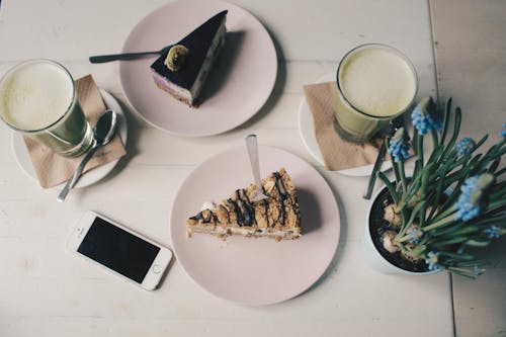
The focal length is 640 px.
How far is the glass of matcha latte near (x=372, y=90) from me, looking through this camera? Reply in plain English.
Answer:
Depth: 78.5cm.
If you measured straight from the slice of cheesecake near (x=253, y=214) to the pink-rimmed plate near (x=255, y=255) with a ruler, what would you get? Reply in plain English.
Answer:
Somewhere around 5.2cm.
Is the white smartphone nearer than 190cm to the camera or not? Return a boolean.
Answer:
true
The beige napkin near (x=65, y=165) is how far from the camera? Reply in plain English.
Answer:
Depth: 80.4cm.
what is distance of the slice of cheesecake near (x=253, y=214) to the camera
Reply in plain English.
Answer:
I'd estimate 78.2cm.
